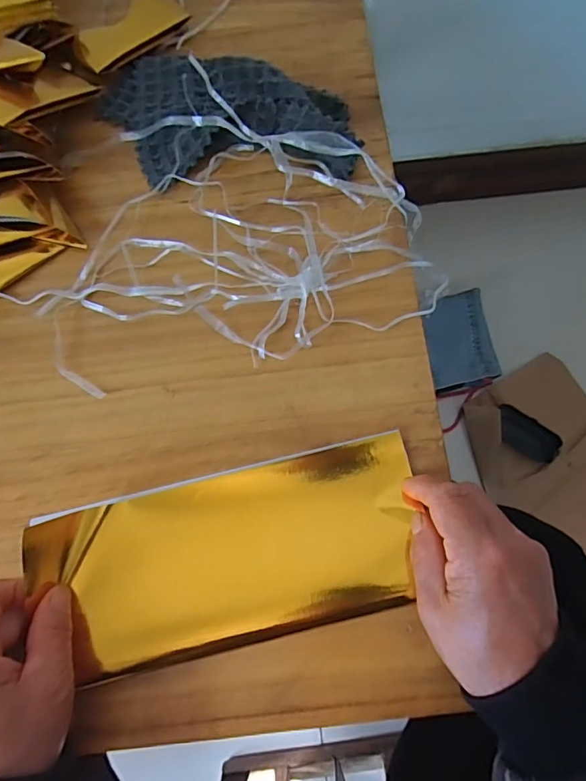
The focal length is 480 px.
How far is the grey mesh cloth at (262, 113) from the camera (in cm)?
37.5
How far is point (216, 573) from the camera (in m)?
0.275
